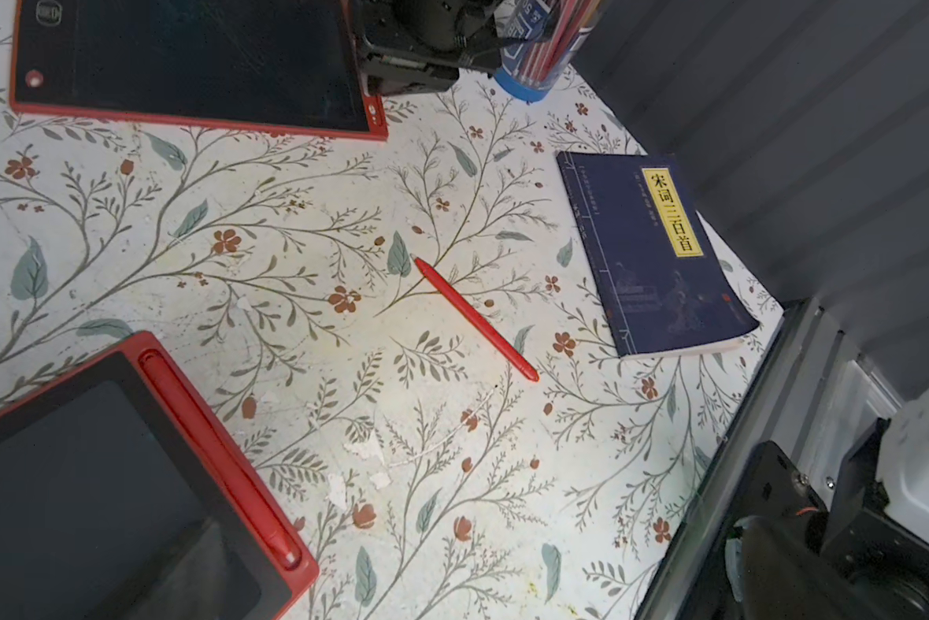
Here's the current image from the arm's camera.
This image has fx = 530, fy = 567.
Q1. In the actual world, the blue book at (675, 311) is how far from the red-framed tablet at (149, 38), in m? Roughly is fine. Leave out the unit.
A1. 0.43

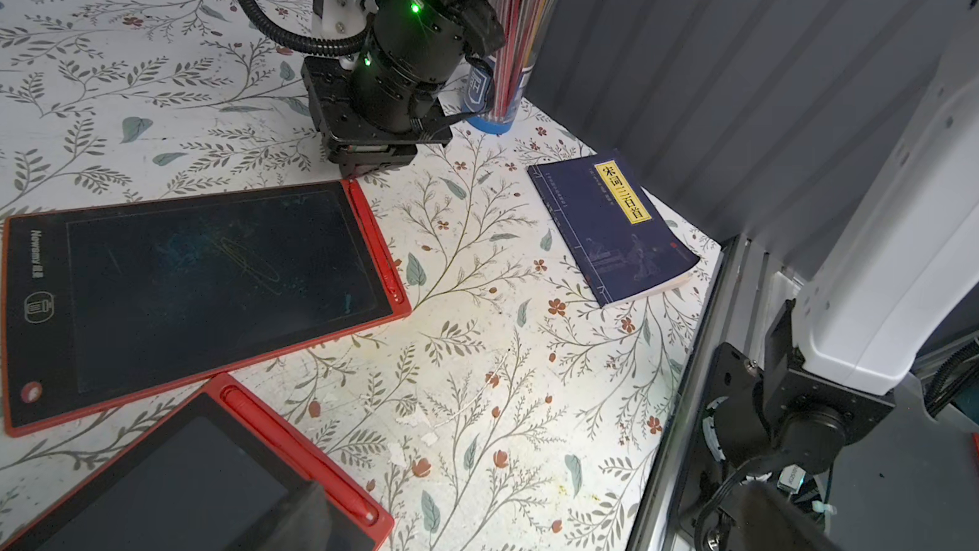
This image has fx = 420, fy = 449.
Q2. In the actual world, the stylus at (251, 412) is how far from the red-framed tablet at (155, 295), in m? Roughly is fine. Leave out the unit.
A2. 0.10

